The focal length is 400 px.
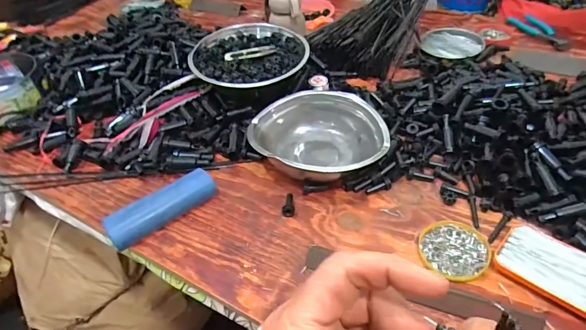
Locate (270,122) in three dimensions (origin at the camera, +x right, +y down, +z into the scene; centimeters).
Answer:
(-3.8, -7.2, 69.2)

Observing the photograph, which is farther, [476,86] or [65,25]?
[65,25]

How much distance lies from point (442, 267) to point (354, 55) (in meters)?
0.49

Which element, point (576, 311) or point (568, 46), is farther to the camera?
point (568, 46)

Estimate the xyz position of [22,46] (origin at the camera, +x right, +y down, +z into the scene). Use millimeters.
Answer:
(-699, -307, 1041)

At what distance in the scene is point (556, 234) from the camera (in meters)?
0.52

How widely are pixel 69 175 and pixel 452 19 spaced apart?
0.95 meters

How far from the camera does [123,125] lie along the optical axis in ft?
2.45

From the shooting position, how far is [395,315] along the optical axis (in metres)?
0.19

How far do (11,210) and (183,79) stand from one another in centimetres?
44.3

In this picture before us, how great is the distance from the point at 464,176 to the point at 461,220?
0.08 metres

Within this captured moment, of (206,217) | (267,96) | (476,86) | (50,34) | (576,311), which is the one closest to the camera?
(576,311)

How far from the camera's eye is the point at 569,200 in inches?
21.10

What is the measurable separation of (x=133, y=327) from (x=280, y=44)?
2.524 ft

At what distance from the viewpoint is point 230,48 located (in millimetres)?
838

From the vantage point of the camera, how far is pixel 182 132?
72.7 centimetres

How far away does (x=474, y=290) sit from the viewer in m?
0.48

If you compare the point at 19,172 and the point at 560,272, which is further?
the point at 19,172

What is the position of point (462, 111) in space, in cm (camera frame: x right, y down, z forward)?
(27.2, -8.6, 64.7)

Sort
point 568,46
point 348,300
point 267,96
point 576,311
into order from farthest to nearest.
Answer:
point 568,46
point 267,96
point 576,311
point 348,300

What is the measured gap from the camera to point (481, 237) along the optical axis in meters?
0.52

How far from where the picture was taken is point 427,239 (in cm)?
53.0

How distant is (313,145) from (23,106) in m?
0.61
